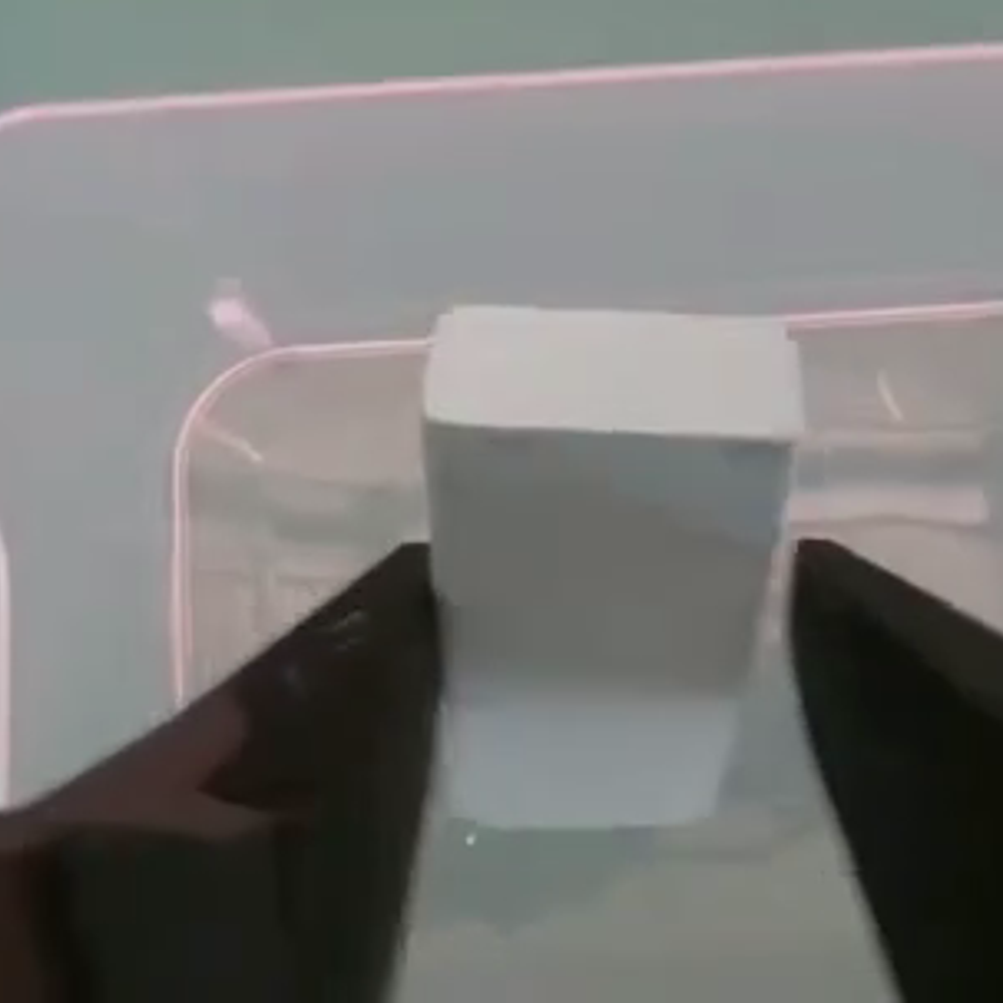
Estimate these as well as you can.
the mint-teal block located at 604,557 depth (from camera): 4 in.
